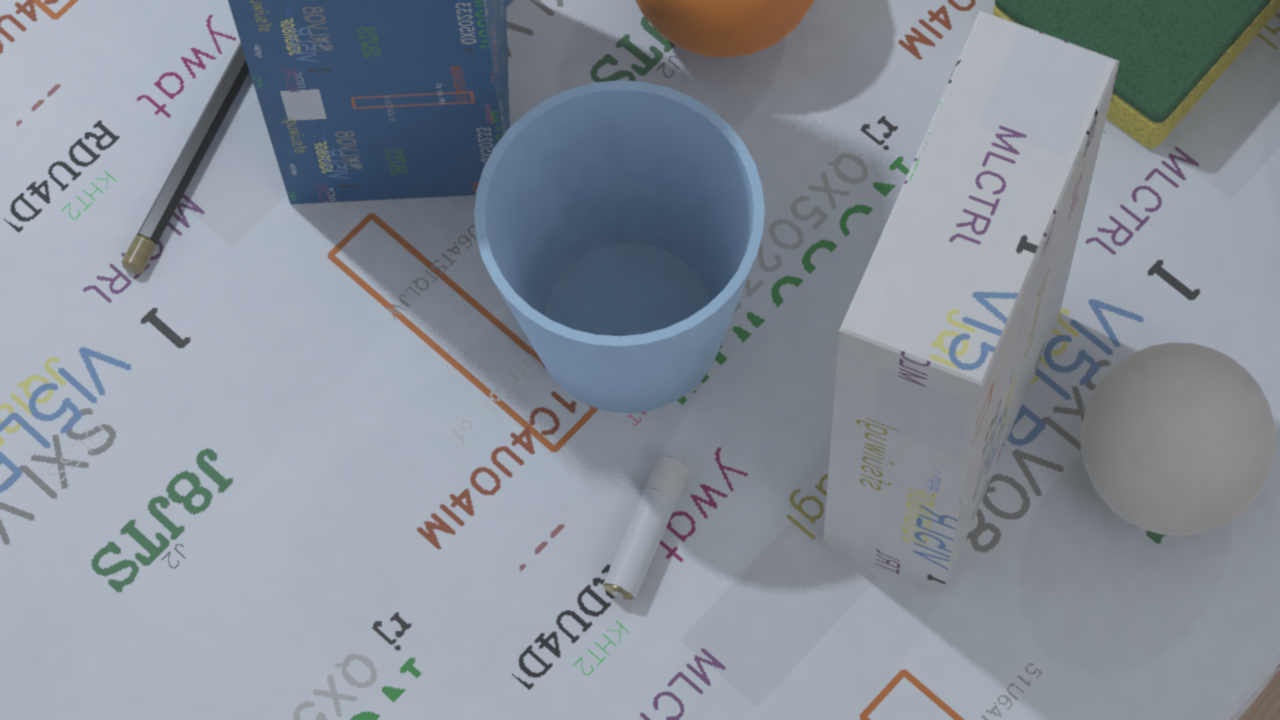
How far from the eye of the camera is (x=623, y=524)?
1.00 meters

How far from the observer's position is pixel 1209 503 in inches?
37.68

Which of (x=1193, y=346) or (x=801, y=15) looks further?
(x=801, y=15)

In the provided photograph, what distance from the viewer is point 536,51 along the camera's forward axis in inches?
41.82

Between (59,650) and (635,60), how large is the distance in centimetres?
25.9

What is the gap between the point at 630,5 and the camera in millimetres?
1067

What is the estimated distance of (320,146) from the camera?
1006 millimetres

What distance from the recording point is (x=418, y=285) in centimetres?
103.4

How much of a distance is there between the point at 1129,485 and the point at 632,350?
150 millimetres

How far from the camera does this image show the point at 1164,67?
102.6 cm

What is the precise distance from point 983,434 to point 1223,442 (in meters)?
0.09

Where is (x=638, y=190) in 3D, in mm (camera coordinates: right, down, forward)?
(0, -51, 1006)

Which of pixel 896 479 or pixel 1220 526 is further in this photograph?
pixel 1220 526

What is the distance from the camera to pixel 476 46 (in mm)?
948

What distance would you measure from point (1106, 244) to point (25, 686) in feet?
1.17

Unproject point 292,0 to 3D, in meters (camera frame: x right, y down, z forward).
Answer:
(-0.096, -0.099, 0.918)

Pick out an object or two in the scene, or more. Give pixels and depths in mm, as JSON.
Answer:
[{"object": "box", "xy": [961, 297], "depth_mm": 840}, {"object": "cup", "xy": [621, 238], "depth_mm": 1030}]

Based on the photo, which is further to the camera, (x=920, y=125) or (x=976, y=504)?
(x=920, y=125)
